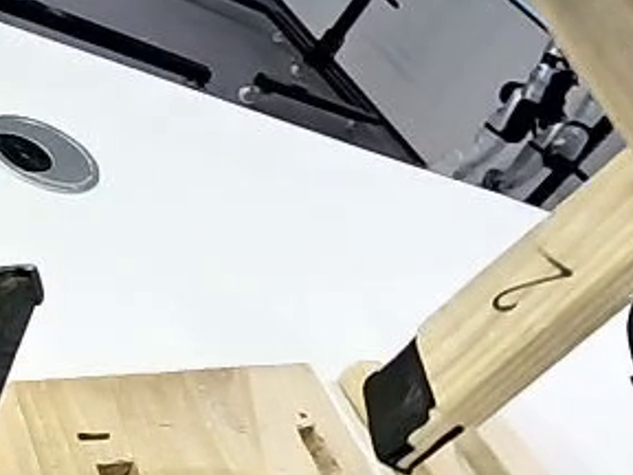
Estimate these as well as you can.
What depth does the camera see pixel (258, 392) at? Measure in cm. Just the number.
27.8
Distance from camera: which is greater, pixel (335, 177) or pixel (93, 203)?
pixel (335, 177)
Is pixel (581, 253) more remote from the camera than pixel (75, 372)? Answer yes or no.
no
